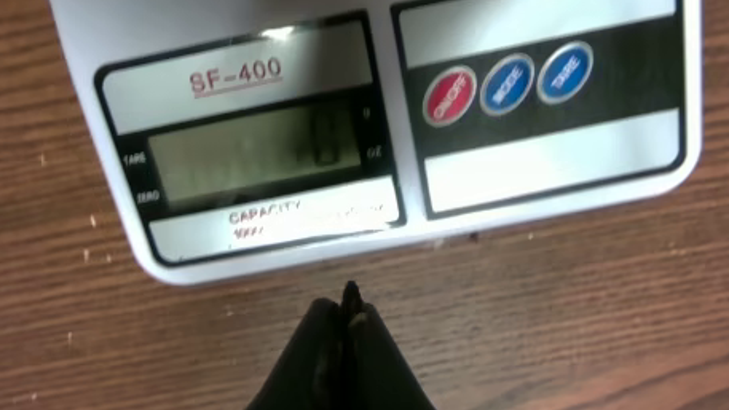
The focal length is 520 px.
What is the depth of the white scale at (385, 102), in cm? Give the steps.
Real span ≈ 15.0 cm
Opposite edges: (89, 124), (699, 33)
Span in the image = √((699 - 89)² + (124 - 33)²) = 617 px
Depth = focal length · real span / span in the image = 520 · 15.0 / 617 = 12.6 cm
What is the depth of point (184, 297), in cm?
15.6
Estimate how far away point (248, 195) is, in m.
0.13
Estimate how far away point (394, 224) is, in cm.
13.6
